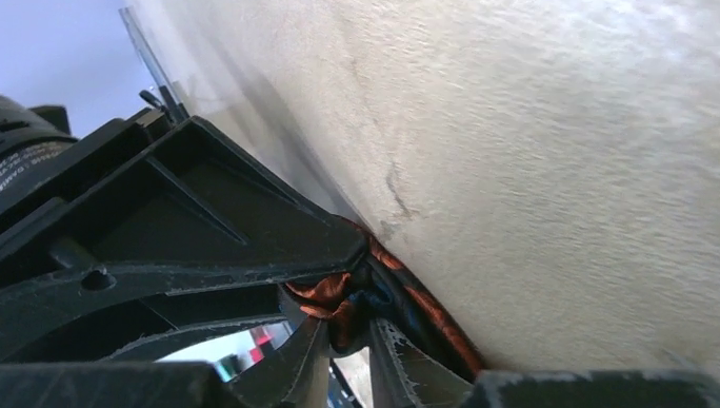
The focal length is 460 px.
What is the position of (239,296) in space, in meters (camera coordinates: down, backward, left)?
(0.034, -0.170, 0.045)

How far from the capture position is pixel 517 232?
0.272 ft

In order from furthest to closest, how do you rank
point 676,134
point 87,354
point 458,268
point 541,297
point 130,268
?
point 87,354 → point 130,268 → point 458,268 → point 541,297 → point 676,134

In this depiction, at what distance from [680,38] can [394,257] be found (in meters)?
0.10

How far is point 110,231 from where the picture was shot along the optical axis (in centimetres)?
15.1

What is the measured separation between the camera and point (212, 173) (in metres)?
0.17

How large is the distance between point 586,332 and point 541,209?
0.02 m

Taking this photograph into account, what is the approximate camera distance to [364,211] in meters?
0.15

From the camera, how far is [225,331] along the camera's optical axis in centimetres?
17.3

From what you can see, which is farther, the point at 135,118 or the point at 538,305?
the point at 135,118

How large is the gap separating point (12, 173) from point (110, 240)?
0.06m

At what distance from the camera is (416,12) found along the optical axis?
0.08 meters

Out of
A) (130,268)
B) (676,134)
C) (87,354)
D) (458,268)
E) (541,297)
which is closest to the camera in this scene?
(676,134)

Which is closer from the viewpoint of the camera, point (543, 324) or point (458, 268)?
point (543, 324)

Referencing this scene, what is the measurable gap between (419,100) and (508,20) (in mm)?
31

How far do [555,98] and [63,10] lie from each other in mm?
805

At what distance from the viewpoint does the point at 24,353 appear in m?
0.15

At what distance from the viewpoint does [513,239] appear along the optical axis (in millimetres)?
85

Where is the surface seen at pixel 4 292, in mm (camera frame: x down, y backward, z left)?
(25, -130, 102)

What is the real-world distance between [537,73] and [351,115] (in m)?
0.07

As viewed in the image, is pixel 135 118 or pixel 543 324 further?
pixel 135 118

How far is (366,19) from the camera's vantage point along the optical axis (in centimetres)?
9.7

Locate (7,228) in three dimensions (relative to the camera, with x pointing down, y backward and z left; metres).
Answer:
(0.008, -0.143, 0.112)
